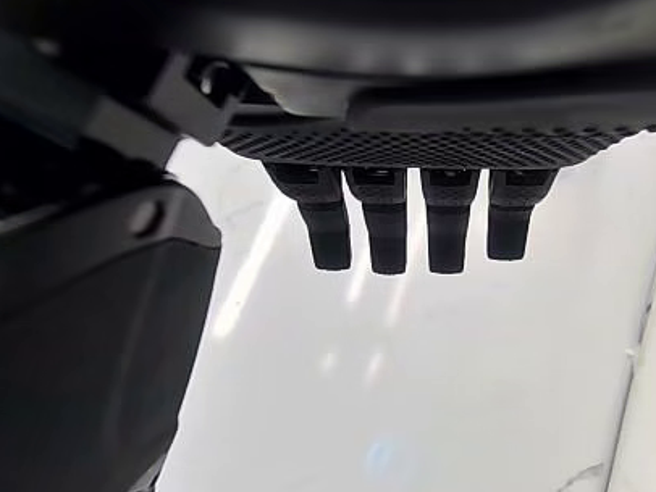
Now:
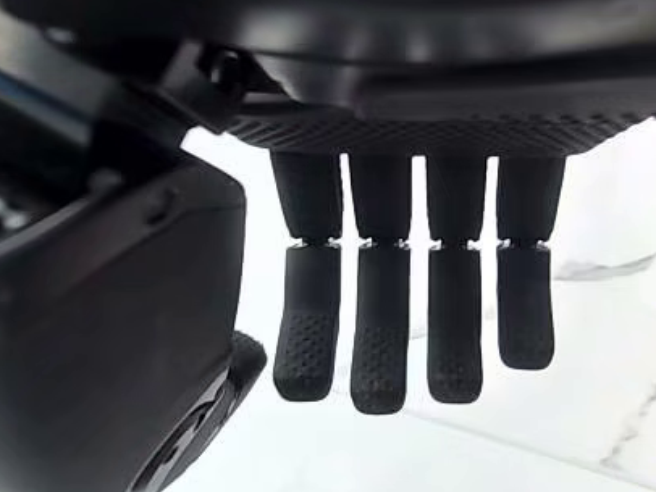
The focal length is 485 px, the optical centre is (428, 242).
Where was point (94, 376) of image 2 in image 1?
on the gripper
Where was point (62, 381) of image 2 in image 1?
on the gripper
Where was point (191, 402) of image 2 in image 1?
on the gripper
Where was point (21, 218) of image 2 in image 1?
on the gripper
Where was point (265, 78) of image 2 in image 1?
on the gripper
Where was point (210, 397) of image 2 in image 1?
on the gripper
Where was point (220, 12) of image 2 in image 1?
on the gripper
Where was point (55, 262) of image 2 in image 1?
on the gripper
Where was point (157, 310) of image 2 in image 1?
on the gripper
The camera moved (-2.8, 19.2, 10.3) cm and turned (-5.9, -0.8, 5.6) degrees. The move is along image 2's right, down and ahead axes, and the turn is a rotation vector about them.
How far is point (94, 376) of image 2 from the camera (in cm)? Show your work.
Match in image 1: it moves with the camera, so can't triangulate
Depth ≈ 6.7 cm
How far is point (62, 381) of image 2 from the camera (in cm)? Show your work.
Match in image 1: it moves with the camera, so can't triangulate
Depth ≈ 6.4 cm
